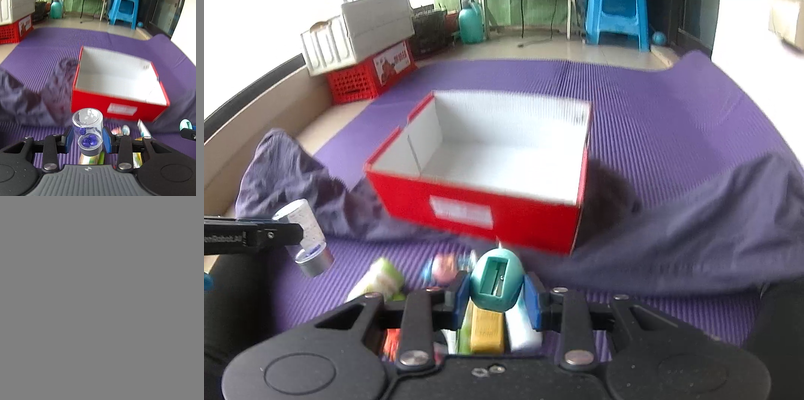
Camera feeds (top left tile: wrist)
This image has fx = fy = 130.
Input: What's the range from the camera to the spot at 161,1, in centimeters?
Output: 108.7 cm
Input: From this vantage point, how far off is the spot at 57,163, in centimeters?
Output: 6.1 cm
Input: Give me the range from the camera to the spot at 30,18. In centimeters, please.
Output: 78.5 cm
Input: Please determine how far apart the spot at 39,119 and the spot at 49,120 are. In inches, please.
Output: 1.0 in
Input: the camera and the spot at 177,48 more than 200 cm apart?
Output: no
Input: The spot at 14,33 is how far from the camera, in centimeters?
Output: 62.3 cm
